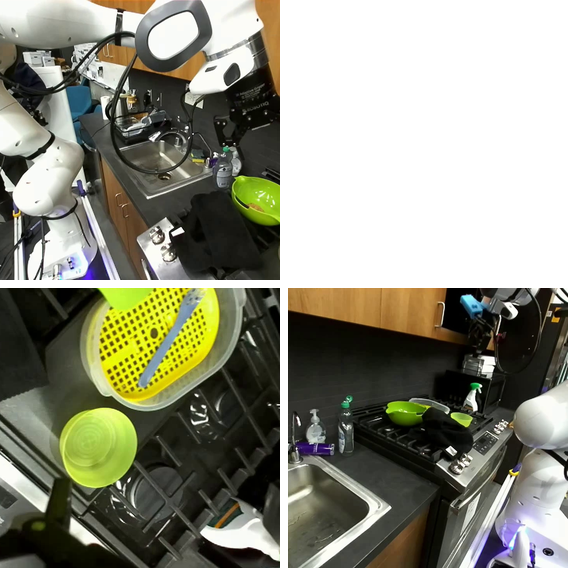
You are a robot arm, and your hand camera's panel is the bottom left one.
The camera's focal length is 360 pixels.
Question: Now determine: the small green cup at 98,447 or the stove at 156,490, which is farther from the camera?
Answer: the stove

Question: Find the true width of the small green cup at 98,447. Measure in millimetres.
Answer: 120 millimetres

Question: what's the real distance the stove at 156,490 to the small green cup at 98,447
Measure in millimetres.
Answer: 183 millimetres

